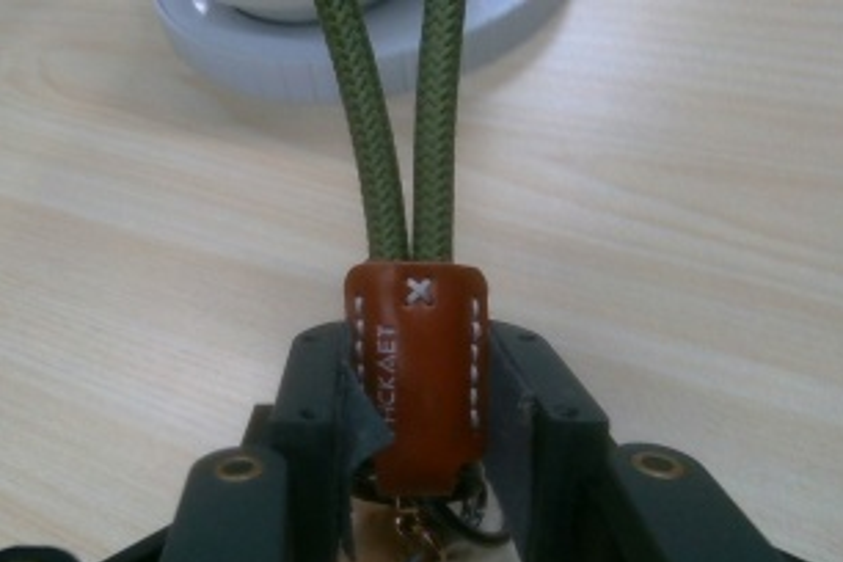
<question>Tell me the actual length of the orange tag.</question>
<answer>Approximately 3.3 centimeters.</answer>
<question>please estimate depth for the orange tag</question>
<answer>Approximately 8.0 centimeters.</answer>
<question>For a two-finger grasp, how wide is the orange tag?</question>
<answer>Approximately 1.8 centimeters.</answer>
